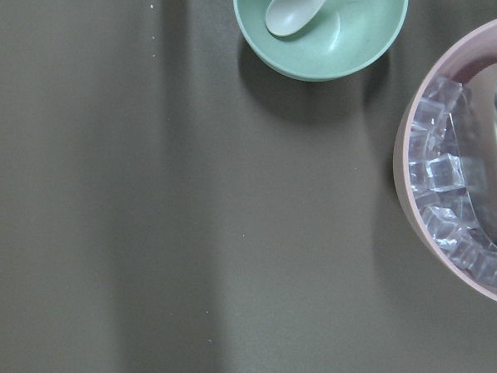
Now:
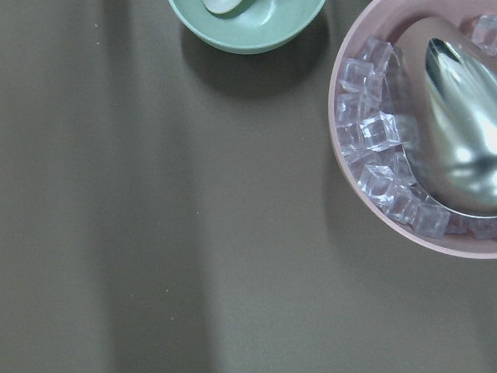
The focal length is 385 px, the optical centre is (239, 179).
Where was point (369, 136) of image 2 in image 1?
[431, 175]
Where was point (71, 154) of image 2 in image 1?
[118, 165]
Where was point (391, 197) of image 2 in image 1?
[453, 241]
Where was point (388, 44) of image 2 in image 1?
[459, 84]
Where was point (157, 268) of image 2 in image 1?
[197, 289]
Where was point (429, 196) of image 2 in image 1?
[492, 244]
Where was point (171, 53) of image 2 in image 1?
[227, 72]
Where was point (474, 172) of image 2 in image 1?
out of view
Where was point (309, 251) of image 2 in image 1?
[353, 285]
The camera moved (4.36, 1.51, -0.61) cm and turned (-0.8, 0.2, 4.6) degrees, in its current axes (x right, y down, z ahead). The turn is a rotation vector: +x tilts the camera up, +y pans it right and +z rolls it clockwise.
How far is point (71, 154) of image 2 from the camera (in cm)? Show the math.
In image 1: (118, 165)
Lens distortion: small
Without the rotation = (118, 165) rotated by (0.8, -0.2, -4.6) degrees = (116, 169)
Disparity in x = 116 - 71 = 45 px
Pixels from centre = 116 - 239 = -123 px
Depth = (focal length * move right - pixels from centre * move ahead) / disparity = (385 * 4.36 - (-123) * (-0.61)) / 45 = (1678.6 - 75.03) / 45 = 1603.57 / 45 = 35.6 cm
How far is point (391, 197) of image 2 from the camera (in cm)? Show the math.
In image 1: (453, 241)
Lens distortion: small
Without the rotation = (453, 241) rotated by (0.8, -0.2, -4.6) degrees = (455, 218)
Disparity in x = 455 - 391 = 64 px
Pixels from centre = 455 - 239 = 216 px
Depth = (focal length * move right - pixels from centre * move ahead) / disparity = (385 * 4.36 - 216 * (-0.61)) / 64 = (1678.6 - (-131.76)) / 64 = 1810.36 / 64 = 28.3 cm
